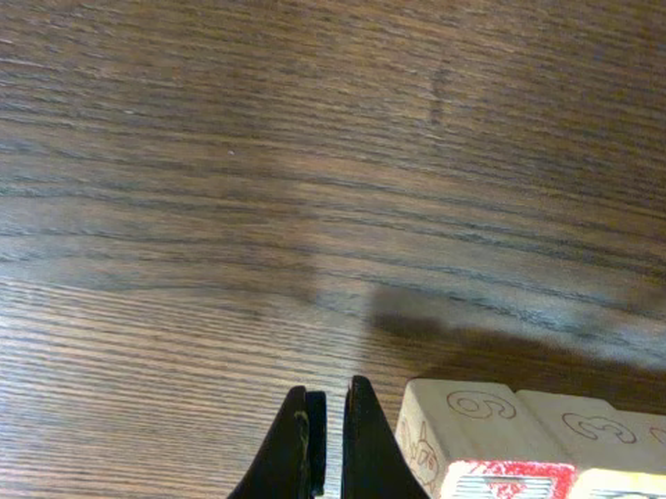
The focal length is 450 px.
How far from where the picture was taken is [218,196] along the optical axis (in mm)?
103

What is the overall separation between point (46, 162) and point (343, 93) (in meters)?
0.067

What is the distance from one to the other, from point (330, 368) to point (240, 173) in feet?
0.184

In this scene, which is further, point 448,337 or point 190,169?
point 448,337

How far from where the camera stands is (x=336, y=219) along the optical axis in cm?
10.9

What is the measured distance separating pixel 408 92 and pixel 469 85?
0.014 metres

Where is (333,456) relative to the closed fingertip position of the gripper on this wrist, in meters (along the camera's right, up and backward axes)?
(0.004, -0.025, -0.033)

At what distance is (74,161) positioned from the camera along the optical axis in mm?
97

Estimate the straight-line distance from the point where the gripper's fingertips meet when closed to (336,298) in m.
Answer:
0.029

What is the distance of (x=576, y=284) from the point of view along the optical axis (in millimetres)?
122

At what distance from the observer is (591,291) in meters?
0.124

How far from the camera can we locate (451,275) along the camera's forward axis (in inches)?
4.60

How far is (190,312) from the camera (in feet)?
0.363

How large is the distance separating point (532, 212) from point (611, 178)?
2.2 centimetres

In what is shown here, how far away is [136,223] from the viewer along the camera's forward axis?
103 millimetres

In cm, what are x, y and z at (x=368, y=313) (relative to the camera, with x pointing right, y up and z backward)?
(0.9, -1.7, -11.7)

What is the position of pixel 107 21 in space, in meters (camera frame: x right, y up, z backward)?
(-0.046, 0.047, -0.090)

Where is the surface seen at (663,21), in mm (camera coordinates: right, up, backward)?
(76, 52, -105)

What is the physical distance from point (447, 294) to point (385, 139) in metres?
0.043

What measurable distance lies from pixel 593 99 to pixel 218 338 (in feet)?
0.355

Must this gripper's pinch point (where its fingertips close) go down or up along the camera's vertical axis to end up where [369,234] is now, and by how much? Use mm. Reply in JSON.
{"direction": "up", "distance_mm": 37}

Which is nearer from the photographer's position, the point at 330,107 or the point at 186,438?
the point at 330,107

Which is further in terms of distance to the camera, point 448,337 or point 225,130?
point 448,337

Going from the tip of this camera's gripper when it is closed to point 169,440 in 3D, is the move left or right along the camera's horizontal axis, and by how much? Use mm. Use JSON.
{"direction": "left", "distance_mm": 40}

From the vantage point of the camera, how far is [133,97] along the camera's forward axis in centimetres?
9.5
